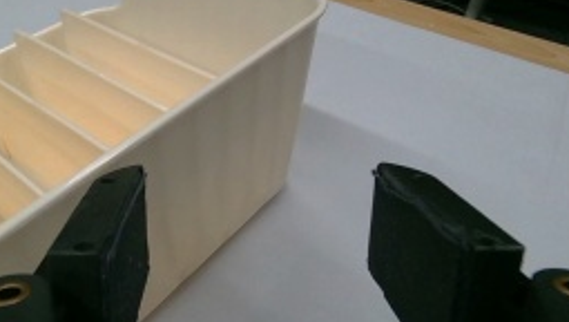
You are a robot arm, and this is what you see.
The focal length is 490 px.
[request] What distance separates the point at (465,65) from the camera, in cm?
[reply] 33.2
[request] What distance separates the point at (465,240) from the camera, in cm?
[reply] 7.4
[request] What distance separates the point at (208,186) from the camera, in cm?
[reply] 16.6
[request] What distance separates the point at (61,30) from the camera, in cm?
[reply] 23.6
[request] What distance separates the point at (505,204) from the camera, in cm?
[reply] 24.7
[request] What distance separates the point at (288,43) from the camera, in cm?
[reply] 16.1
